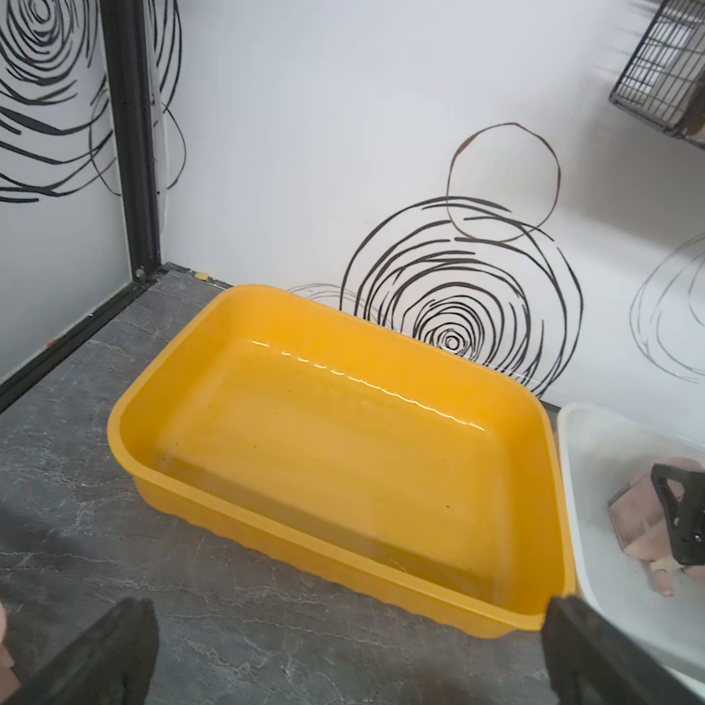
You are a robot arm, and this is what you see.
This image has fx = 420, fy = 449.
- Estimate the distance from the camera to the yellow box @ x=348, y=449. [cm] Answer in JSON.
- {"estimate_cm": 41.3}
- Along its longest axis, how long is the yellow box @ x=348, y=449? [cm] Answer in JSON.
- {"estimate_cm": 35.1}
